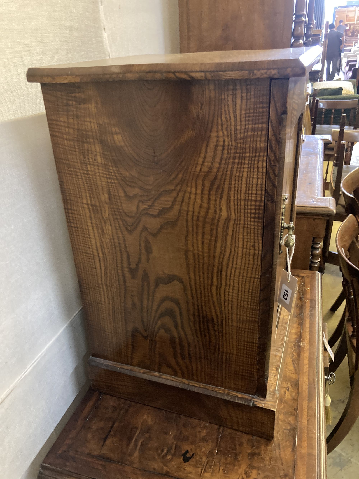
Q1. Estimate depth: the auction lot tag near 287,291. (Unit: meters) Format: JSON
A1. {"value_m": 0.882}

